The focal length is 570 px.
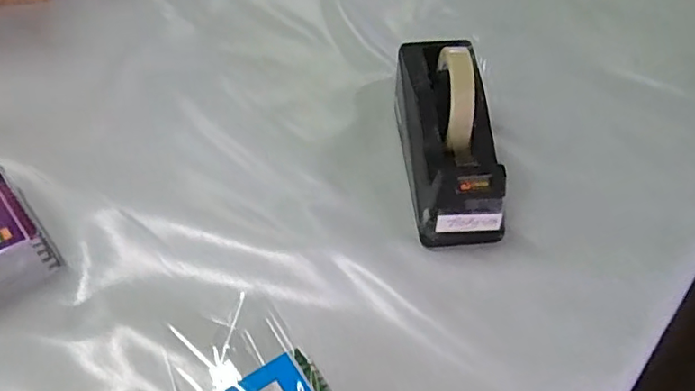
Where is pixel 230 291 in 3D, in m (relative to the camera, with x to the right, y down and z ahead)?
(-0.103, 0.084, 0.501)

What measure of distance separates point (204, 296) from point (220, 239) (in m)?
0.076

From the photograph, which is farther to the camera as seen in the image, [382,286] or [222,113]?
[222,113]

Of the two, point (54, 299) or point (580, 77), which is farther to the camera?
point (580, 77)

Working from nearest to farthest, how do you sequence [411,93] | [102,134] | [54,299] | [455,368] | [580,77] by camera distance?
[455,368] → [54,299] → [411,93] → [102,134] → [580,77]

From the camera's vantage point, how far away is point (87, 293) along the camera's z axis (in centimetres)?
50.3

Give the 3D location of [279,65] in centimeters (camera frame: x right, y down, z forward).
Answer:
(-8.5, -16.3, 71.7)

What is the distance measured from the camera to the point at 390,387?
1.473 ft

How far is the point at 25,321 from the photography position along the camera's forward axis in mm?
477

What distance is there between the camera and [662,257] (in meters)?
0.518

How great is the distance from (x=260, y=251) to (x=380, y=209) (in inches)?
4.89

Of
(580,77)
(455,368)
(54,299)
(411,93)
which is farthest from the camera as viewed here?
(580,77)

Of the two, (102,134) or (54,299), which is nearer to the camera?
(54,299)

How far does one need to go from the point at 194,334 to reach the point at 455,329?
216 mm

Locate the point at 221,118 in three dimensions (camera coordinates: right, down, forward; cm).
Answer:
(-14.5, -8.9, 66.3)

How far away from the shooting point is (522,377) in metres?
0.449

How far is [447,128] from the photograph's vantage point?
53.1 centimetres

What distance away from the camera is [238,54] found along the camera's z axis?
0.731 metres

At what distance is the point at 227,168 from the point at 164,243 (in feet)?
0.383

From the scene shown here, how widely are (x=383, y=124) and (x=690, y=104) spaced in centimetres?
36.8

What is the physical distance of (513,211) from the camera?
22.37 inches

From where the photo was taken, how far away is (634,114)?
685 mm

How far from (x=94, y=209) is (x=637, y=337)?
51.9cm
